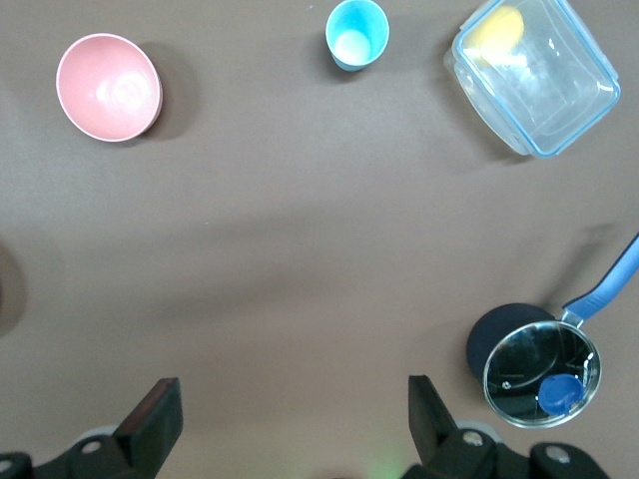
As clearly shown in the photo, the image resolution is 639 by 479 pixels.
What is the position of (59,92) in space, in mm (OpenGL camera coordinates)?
(-348, 198, -507)

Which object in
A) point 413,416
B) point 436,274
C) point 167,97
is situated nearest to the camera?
point 413,416

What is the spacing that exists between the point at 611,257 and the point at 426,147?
13.65 inches

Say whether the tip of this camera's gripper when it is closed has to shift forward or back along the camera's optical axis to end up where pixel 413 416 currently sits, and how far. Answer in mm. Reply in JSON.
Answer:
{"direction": "back", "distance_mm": 22}

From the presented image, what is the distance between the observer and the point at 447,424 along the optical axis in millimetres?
114

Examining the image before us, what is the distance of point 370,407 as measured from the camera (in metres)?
0.661

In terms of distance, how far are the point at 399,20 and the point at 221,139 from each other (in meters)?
0.303

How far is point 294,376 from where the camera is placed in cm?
64.7

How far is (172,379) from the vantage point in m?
0.150

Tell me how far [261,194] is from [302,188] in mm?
62

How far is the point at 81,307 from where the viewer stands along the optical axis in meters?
0.623

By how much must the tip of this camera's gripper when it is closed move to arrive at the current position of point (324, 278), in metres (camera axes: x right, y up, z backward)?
(0.016, 0.000, -0.446)

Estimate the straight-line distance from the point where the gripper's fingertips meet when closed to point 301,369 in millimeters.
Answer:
506

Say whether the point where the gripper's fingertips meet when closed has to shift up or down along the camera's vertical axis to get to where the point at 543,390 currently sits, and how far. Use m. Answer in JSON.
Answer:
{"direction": "down", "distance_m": 0.141}

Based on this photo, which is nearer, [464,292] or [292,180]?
[292,180]

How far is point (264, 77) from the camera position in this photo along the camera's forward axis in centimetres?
55.0

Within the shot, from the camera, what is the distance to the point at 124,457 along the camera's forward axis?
4.13 inches

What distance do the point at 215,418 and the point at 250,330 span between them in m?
0.178

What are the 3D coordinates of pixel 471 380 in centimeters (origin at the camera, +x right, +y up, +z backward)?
(25.4, -23.7, -65.1)

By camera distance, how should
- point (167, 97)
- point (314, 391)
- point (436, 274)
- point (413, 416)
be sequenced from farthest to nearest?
point (314, 391) > point (436, 274) > point (167, 97) > point (413, 416)

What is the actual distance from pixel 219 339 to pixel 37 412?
0.349m

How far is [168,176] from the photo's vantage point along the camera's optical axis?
22.78 inches

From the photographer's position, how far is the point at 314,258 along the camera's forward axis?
0.603 meters

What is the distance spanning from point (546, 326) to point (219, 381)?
1.708 ft

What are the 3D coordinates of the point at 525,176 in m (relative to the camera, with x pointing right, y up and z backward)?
(0.307, 0.098, -0.579)

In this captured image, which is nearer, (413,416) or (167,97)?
(413,416)
